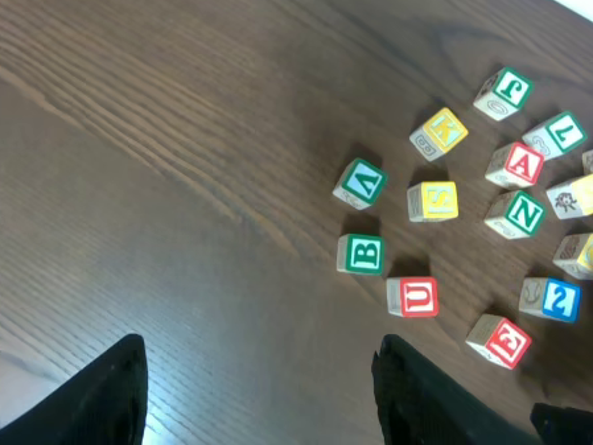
Q1. Between the yellow block at pixel (447, 132) and the red-lettered cube at pixel (411, 291), which lies closer to the gripper fingers?
A: the red-lettered cube B: the yellow block
A1. A

Q2. how much to nudge the hand left or right for the yellow cube at pixel (432, 196)
A: right 14 cm B: left 14 cm
A2. A

Q3. Estimate how much forward motion is left before the fingertips draw level with the yellow cube at pixel (432, 196).
A: 15 cm B: 25 cm
A3. B

